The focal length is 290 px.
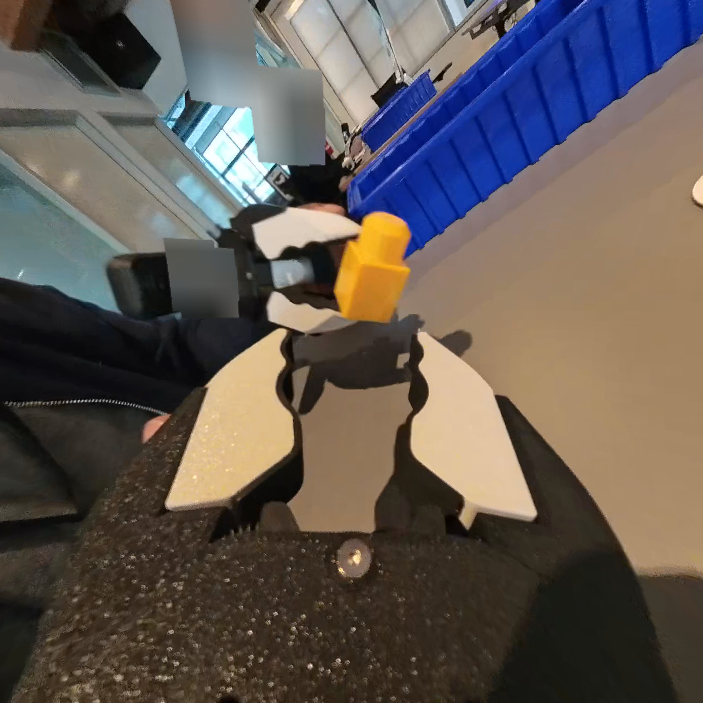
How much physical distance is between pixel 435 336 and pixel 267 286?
0.508 feet

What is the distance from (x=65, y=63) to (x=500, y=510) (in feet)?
14.384

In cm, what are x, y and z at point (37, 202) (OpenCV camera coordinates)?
(-203.6, -96.6, 191.0)

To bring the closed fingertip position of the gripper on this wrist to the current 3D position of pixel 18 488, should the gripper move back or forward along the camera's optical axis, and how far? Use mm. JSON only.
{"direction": "forward", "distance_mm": 76}

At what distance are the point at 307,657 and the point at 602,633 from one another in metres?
0.046

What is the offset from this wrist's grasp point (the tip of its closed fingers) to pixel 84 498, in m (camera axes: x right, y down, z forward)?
(-0.226, 0.132, 0.105)

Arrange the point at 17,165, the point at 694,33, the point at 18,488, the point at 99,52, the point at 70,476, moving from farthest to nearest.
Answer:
1. the point at 99,52
2. the point at 17,165
3. the point at 694,33
4. the point at 70,476
5. the point at 18,488

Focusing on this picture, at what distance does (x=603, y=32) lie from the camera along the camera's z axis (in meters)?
0.292

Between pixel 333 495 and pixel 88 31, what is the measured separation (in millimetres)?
4854

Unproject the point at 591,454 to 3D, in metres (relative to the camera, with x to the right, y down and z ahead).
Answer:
(0.114, 0.049, 0.140)

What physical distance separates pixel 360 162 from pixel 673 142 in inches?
66.92

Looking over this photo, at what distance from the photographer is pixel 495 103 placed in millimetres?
322

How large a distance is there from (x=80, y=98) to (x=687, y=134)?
3.979 metres

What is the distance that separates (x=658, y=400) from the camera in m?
0.137

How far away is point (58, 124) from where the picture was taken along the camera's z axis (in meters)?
2.316

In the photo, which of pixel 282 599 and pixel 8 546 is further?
pixel 8 546

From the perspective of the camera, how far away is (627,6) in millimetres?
283

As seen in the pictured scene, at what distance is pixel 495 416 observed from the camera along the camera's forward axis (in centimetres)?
8.5

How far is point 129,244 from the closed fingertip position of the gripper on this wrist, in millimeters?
2850

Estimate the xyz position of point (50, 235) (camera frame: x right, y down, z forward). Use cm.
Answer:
(-193.1, -74.1, 189.3)

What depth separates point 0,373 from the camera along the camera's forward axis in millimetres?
267

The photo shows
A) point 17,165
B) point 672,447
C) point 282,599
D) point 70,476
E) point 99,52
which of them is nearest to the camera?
point 282,599

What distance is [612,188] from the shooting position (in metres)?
0.243

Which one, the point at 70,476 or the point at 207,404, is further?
the point at 70,476

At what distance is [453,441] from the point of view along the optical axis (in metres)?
0.077

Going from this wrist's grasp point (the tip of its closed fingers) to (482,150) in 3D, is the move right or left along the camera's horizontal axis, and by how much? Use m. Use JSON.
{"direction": "right", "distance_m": 0.155}

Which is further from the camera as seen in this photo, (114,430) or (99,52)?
(99,52)
